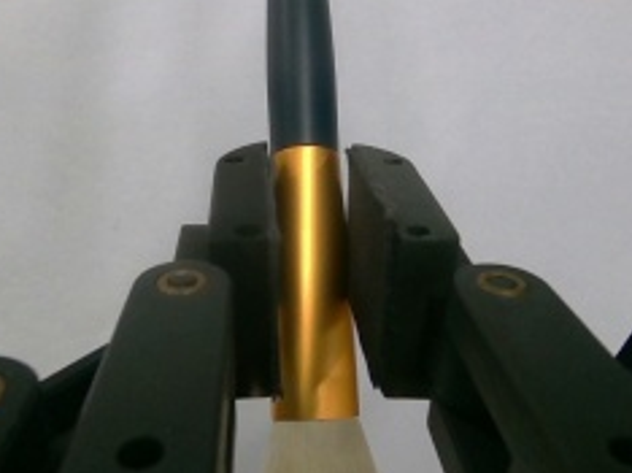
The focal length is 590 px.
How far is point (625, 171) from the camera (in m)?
0.201
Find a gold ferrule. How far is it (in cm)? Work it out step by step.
Position in the image: (317, 339)
Opposite edges: (316, 147), (316, 417)
Size in the image = 417 - 147 = 270 px
True size ≈ 4.7 cm
Distance from the camera = focal length · true size / size in the image = 590 · 4.7 / 270 = 10.3 cm
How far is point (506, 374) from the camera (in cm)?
6.4
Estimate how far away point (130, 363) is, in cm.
6.4
